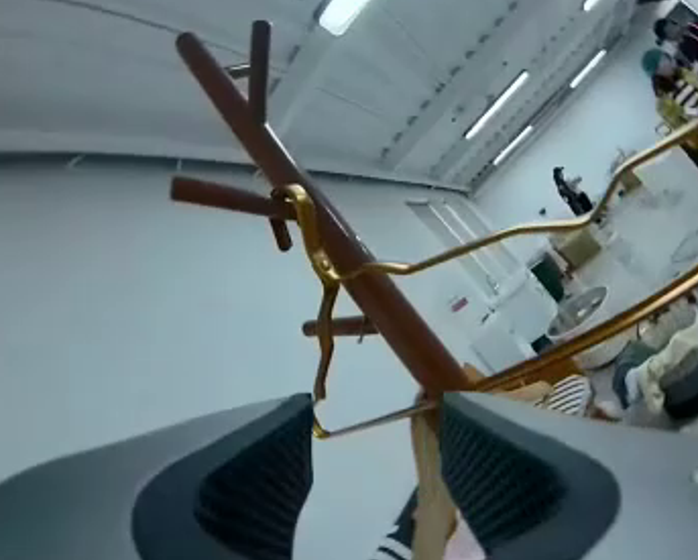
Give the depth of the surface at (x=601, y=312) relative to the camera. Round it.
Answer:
1.8 meters
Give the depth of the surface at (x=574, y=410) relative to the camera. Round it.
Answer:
1.3 meters
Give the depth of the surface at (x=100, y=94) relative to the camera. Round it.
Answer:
1.1 meters
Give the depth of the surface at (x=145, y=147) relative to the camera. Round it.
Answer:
1.3 meters
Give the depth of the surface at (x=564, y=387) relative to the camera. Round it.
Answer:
1.5 meters
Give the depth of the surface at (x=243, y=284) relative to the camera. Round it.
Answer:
1.4 meters
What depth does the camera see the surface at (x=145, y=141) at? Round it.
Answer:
1.3 meters
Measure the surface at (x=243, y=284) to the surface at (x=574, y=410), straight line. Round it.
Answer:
1.7 meters
